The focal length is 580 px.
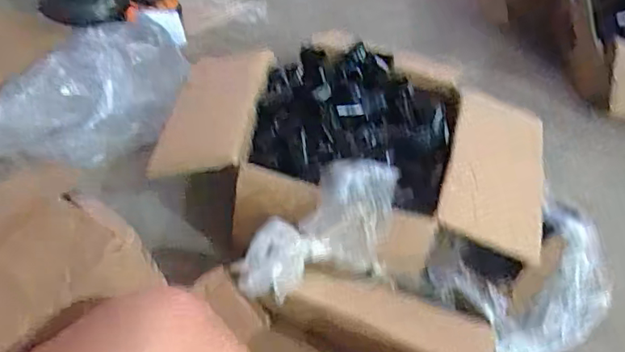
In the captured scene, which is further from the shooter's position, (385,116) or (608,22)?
(608,22)

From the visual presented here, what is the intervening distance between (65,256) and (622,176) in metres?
0.929

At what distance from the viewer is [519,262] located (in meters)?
0.719

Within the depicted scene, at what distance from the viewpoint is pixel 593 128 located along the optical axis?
44.44 inches

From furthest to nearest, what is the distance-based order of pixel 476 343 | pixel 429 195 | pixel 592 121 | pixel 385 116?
pixel 592 121 → pixel 385 116 → pixel 429 195 → pixel 476 343

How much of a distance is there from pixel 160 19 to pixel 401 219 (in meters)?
0.560

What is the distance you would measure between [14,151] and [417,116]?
2.108 feet

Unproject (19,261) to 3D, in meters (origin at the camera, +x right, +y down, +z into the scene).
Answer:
(-0.291, 0.086, 0.573)

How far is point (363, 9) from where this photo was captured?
1.807 metres

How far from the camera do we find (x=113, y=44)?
98.9 cm

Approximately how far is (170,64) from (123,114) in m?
0.129

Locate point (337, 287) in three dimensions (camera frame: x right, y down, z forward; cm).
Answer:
(3.2, 13.9, 72.1)

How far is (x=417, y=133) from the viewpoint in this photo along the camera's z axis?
2.800 ft

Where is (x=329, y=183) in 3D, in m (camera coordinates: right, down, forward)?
(0.021, 0.009, 0.703)

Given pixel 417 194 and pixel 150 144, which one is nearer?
pixel 417 194

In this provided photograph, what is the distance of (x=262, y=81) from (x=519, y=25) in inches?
26.53

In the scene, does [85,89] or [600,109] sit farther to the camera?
[600,109]

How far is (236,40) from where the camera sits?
1319mm

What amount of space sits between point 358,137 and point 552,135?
515mm

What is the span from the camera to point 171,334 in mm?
481

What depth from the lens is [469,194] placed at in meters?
0.803

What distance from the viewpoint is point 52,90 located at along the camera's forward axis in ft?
2.869

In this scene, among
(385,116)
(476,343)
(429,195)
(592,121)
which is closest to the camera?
(476,343)
